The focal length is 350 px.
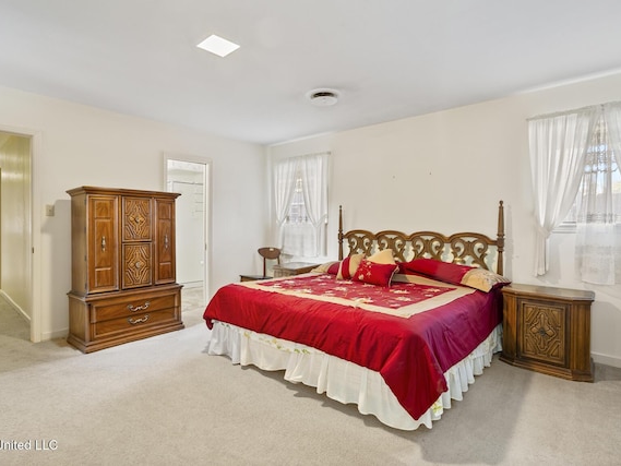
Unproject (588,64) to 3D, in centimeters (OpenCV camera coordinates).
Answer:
(232, -140, 290)

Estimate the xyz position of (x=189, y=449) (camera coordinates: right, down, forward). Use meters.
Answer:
(-0.67, 1.19, 1.92)

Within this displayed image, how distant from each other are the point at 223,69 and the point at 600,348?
417cm

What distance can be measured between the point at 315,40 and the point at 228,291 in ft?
7.34

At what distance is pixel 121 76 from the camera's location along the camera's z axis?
3.15 meters

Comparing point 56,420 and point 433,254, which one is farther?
point 433,254

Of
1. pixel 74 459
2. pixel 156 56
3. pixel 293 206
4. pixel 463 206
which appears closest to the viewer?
pixel 74 459

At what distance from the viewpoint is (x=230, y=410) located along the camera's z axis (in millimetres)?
2321

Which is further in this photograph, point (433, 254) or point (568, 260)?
point (433, 254)

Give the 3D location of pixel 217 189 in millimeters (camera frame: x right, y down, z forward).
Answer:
(-1397, -659, 5264)

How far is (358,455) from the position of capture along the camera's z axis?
6.13 ft

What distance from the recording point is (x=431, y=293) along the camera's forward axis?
3.15m

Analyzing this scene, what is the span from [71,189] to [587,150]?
510 centimetres

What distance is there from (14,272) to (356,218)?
16.7 feet

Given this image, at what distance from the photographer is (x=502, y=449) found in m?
1.92

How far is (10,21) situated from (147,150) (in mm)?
2211

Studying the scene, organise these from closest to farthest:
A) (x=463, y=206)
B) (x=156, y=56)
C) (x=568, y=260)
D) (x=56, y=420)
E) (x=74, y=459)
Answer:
(x=74, y=459) < (x=56, y=420) < (x=156, y=56) < (x=568, y=260) < (x=463, y=206)

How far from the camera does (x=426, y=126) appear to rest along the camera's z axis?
13.7 feet

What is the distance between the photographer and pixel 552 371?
2.86 m

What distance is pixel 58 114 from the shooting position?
12.3 ft

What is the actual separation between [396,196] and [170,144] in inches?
121

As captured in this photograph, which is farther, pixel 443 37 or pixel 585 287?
pixel 585 287

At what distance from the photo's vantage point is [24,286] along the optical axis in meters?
4.56
